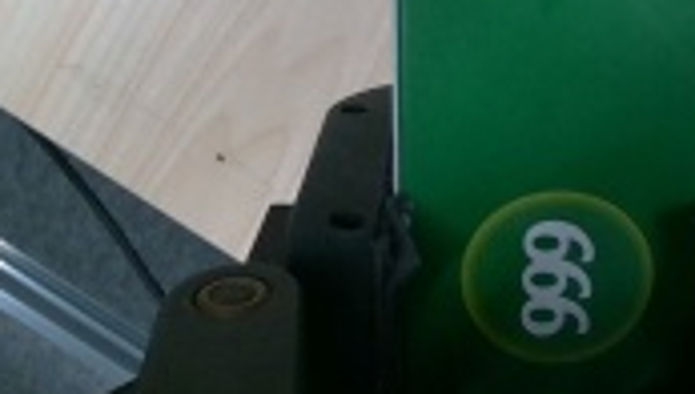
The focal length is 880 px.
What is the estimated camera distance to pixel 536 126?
8.1cm

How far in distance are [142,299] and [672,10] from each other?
1163 millimetres

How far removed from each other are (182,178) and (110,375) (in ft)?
3.207

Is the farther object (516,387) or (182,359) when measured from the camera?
(516,387)

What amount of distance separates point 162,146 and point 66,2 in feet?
0.204

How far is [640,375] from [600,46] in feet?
0.113

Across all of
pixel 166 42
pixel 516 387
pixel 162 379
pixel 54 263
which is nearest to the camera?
pixel 162 379

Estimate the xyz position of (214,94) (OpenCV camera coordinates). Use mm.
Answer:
(-47, -38, 323)

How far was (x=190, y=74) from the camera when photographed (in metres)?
0.321

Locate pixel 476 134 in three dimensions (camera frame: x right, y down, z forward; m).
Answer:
(0.012, -0.006, 0.082)

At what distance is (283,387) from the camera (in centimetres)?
6.5

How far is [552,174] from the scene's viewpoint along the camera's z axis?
0.082 meters

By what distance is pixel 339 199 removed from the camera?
0.085 m

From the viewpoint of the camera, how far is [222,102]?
0.323 meters

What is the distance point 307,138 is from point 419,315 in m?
0.236

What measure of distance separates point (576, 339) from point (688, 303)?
12mm

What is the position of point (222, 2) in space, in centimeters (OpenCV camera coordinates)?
(-4.3, -6.8, 30.6)

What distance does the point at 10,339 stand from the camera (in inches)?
49.61

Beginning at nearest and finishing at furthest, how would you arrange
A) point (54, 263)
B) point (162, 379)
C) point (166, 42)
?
point (162, 379) → point (166, 42) → point (54, 263)

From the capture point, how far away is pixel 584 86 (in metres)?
0.078

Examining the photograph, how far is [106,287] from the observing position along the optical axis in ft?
3.915

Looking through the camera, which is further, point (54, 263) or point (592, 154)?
point (54, 263)

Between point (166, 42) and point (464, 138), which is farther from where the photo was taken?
point (166, 42)
